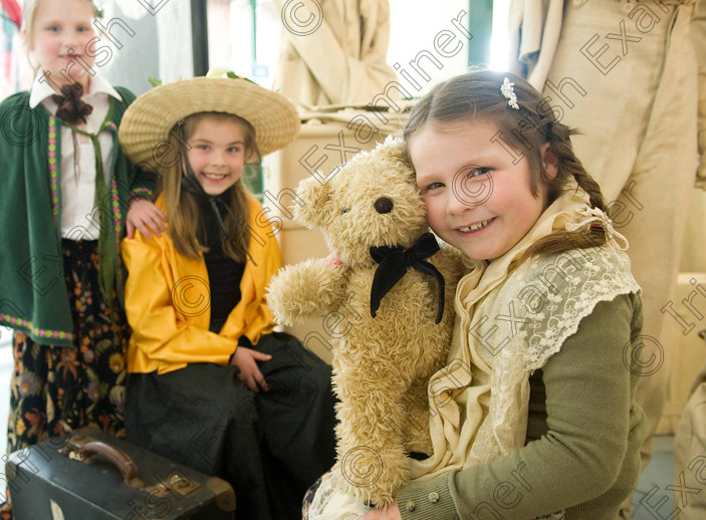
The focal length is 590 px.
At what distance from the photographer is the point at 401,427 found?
0.78 m

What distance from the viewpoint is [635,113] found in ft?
4.65

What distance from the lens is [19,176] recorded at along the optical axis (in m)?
1.27

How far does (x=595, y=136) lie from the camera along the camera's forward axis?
4.68 ft

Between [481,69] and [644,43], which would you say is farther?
[644,43]

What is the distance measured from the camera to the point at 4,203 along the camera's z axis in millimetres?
1263

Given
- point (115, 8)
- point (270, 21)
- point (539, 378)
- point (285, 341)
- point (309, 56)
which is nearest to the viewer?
point (539, 378)

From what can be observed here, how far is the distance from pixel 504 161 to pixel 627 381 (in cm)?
29

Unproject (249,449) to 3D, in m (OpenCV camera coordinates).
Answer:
(-0.22, 0.40, 1.24)

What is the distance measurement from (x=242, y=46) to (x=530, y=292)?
308cm

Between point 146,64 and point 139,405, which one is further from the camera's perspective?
point 146,64

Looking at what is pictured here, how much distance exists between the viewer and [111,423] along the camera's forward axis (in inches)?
58.5

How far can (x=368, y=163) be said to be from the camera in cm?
78

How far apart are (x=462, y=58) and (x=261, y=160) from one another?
1546 mm

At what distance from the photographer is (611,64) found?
1412mm

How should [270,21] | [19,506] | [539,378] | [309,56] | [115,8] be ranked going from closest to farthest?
[539,378] < [19,506] < [309,56] < [115,8] < [270,21]

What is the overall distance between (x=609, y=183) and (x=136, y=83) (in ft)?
7.23

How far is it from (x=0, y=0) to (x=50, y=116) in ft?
4.70

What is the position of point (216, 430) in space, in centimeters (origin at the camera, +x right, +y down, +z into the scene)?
(-29, 36, 122)

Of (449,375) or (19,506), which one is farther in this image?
(19,506)

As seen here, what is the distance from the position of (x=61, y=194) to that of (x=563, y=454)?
1181 millimetres

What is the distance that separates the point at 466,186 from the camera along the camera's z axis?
73 cm

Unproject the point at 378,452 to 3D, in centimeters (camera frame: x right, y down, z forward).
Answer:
(3, 24, 74)
